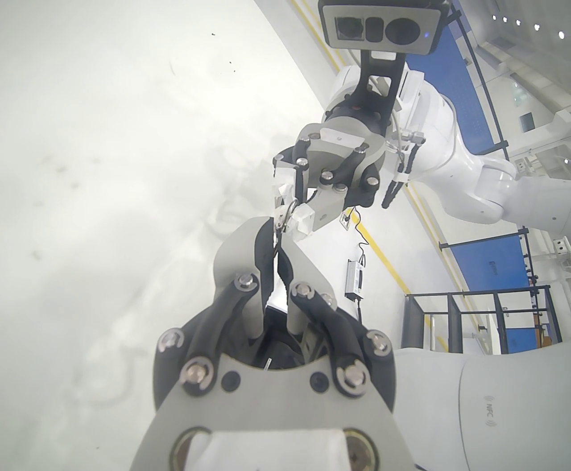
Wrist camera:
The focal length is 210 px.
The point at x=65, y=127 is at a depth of 18.1 centimetres.
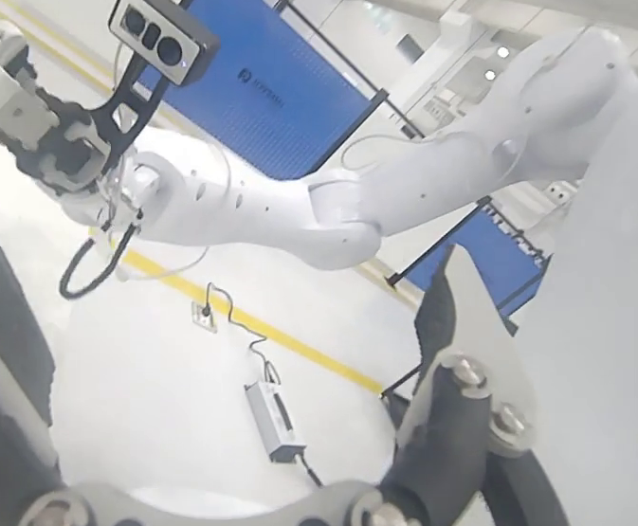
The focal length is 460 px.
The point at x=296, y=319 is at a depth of 255.9 centimetres.
